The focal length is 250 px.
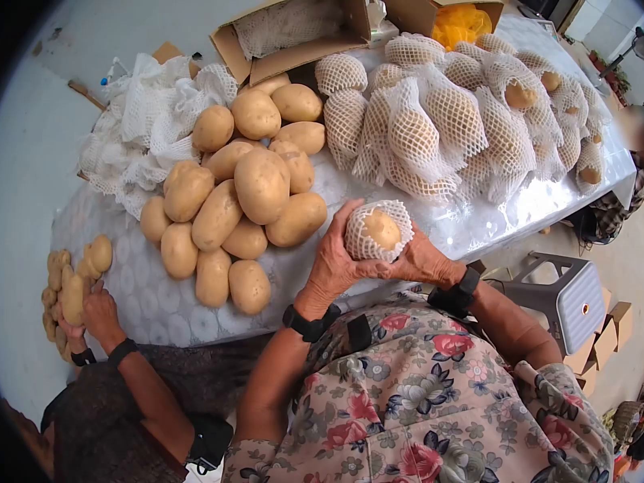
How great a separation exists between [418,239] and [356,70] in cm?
32.0

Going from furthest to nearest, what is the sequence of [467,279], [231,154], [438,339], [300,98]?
1. [300,98]
2. [231,154]
3. [467,279]
4. [438,339]

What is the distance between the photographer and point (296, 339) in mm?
312

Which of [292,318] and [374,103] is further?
[374,103]

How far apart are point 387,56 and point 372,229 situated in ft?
1.295

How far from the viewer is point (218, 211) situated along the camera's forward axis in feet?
1.119

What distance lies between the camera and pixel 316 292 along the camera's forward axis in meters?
0.313

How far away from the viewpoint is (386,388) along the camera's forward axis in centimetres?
21.1

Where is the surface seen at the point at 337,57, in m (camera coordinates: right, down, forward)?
(0.019, -0.345, 0.369)

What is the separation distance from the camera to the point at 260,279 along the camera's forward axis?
0.398 meters

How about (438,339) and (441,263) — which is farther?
(441,263)

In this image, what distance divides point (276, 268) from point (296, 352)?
0.169 metres

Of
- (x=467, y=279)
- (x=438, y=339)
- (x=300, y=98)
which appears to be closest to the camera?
(x=438, y=339)

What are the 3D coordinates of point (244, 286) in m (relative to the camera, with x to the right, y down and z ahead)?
(-0.127, 0.072, 0.385)

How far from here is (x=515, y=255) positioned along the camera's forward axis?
0.962 meters

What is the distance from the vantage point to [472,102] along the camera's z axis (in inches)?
10.94

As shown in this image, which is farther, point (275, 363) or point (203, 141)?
point (203, 141)

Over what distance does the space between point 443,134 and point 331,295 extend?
0.936 ft

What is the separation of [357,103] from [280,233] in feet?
0.847

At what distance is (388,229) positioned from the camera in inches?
11.11

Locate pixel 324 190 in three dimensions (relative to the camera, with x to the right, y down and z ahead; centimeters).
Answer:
(0.3, -9.0, 43.6)

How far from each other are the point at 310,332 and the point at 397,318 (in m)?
0.122

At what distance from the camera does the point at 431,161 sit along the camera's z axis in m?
0.310
